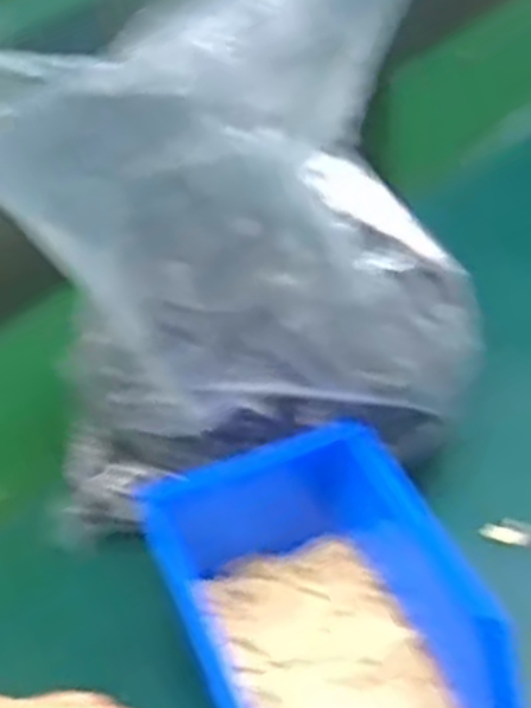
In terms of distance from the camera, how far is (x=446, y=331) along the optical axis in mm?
508

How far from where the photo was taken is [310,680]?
470 millimetres

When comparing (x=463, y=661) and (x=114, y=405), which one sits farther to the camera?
(x=114, y=405)

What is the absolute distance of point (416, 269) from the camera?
508 millimetres

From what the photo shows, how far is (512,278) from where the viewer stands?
0.680 meters

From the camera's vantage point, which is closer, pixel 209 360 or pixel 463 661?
pixel 463 661

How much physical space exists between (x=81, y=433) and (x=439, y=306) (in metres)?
0.186

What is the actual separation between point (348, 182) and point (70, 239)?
0.451 ft

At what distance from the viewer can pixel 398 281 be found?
0.498 m

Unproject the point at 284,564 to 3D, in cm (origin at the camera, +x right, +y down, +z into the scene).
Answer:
(0.8, 9.9, 52.0)

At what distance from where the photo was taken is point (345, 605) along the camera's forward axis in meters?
0.489

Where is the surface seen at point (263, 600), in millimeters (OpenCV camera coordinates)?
(-1, 111, 496)

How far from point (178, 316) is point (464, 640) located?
0.619 feet

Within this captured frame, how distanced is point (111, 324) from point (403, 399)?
0.140m

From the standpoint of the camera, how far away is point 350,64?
0.500 m

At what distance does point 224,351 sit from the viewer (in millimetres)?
501

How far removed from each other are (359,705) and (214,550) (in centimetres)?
9.5

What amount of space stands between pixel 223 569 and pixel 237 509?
0.100 ft

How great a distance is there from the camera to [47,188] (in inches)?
20.00

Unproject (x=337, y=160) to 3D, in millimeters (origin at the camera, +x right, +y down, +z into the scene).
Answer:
(35, -94, 523)

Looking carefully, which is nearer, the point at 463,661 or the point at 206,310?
the point at 463,661
